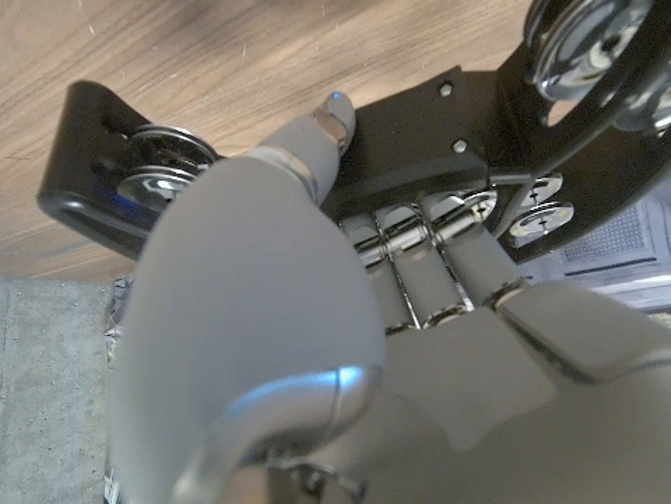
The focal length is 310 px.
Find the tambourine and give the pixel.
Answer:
(415, 133)

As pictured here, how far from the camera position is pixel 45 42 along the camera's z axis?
0.228m

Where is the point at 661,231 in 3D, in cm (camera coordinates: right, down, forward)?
(50.2, -2.8, 45.4)

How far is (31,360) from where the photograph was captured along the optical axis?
80.9 centimetres

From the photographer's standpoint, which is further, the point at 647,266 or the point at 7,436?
the point at 7,436

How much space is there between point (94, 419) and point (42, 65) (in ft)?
3.210

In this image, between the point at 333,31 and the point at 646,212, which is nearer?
the point at 333,31

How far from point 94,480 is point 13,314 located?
0.460 metres

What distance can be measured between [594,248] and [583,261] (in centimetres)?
2.6

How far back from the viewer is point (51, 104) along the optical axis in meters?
0.281

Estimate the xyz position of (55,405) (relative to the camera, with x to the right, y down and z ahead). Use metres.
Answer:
(-0.721, 0.364, 0.832)

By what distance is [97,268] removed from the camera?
0.807 metres

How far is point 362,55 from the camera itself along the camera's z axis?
259mm

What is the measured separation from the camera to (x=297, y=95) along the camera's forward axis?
29.9 cm

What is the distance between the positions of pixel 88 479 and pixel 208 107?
3.417ft

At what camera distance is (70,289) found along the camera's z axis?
0.913 metres

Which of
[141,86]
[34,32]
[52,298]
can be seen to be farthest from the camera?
[52,298]

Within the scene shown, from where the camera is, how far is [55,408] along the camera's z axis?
831mm
